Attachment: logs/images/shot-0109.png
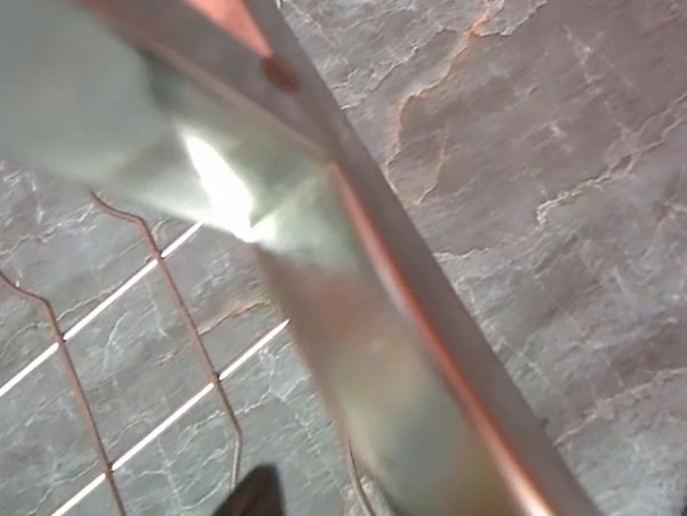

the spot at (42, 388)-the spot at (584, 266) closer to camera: spot at (584, 266)
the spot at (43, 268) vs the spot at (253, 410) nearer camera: spot at (253, 410)
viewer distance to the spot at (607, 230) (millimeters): 200
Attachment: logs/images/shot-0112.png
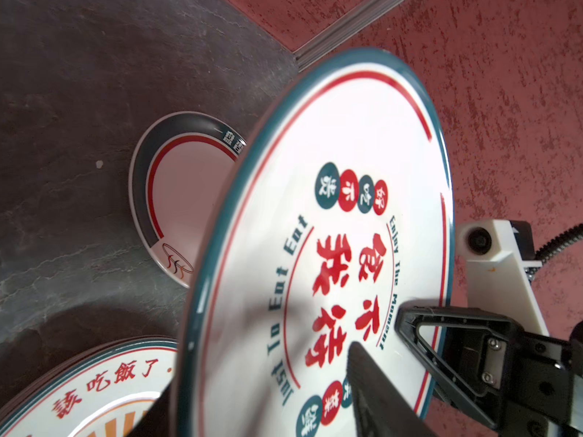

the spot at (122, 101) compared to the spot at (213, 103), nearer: spot at (122, 101)
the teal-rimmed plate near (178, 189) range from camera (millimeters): 260
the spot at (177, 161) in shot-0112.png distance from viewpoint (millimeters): 265
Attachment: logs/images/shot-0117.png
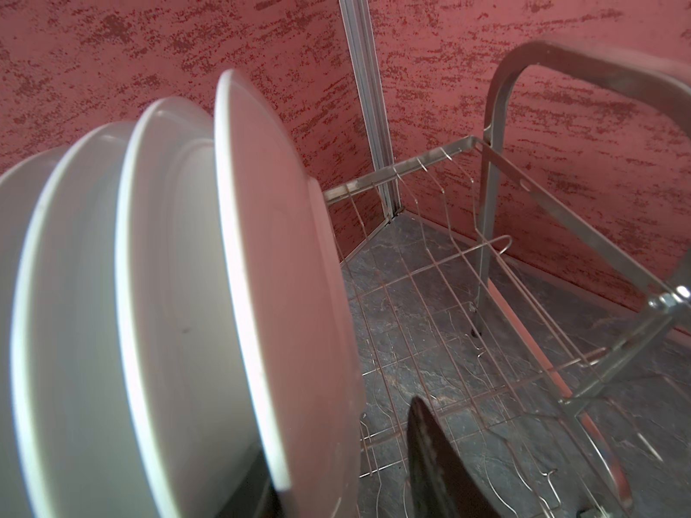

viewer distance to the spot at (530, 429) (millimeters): 388
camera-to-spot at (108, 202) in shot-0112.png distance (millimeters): 210
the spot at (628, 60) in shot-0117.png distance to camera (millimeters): 126
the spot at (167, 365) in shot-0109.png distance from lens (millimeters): 263
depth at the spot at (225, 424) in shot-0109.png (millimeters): 250
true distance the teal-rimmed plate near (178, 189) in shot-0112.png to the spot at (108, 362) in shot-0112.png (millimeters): 157
